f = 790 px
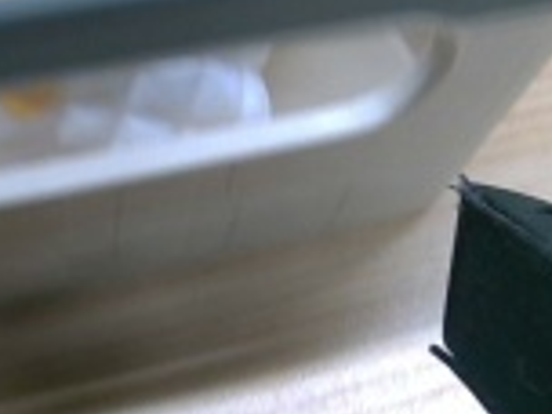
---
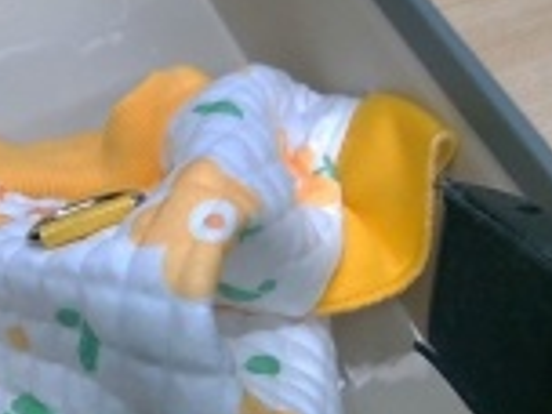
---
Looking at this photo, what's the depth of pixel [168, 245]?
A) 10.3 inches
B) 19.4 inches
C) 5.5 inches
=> C)
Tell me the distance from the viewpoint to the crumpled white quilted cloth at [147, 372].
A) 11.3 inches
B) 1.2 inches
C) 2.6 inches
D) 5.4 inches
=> D)
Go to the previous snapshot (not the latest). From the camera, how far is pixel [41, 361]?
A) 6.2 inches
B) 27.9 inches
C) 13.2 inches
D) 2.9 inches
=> A)
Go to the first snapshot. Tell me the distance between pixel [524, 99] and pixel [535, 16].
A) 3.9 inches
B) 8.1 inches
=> A)
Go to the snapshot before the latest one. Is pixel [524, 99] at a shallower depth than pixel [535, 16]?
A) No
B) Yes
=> A)
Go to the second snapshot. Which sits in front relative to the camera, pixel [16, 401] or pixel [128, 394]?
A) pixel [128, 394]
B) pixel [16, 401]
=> A)
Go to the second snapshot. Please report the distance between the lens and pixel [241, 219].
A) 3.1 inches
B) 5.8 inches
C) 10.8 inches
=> B)
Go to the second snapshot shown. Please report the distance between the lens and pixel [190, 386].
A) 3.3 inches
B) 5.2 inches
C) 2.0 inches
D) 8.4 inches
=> B)
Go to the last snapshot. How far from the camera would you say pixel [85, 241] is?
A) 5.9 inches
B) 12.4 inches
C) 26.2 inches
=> A)
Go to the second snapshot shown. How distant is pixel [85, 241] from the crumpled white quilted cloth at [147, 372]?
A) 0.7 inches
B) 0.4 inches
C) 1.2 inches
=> C)
